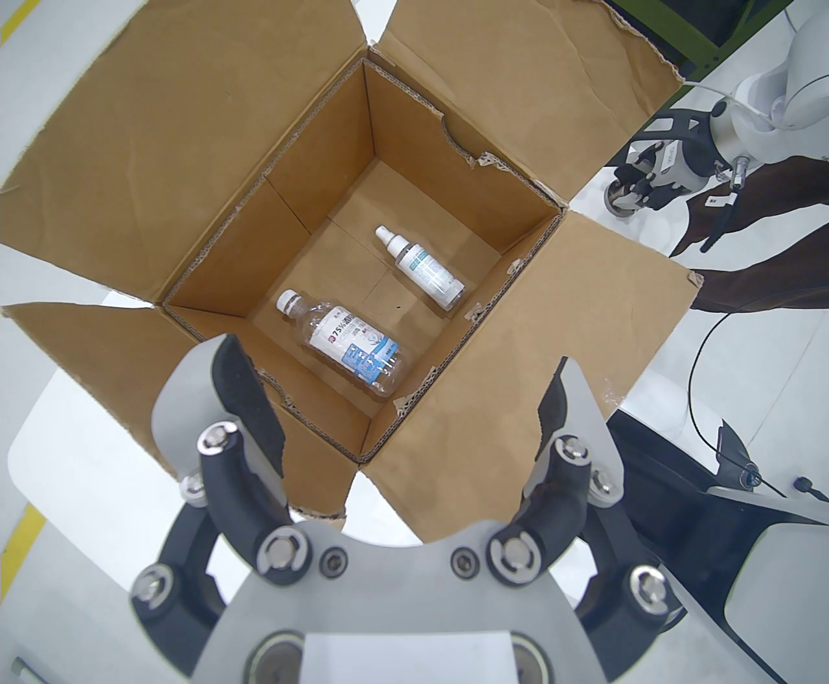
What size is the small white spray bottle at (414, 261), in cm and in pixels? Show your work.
Physical span: about 14.1 cm
Edges: (377, 228), (458, 301)
Apparent span = sqrt((458 - 377)^2 + (301 - 228)^2) = 109 px
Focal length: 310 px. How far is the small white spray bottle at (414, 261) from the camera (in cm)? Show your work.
Distance from the camera = focal length * physical span / apparent span = 310 * 14.1 / 109 = 40.1 cm
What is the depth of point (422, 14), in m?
0.240
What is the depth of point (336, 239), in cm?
42.3
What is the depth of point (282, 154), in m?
0.271
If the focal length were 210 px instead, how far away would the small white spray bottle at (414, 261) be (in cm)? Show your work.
Distance from the camera = focal length * physical span / apparent span = 210 * 14.1 / 109 = 27.2 cm
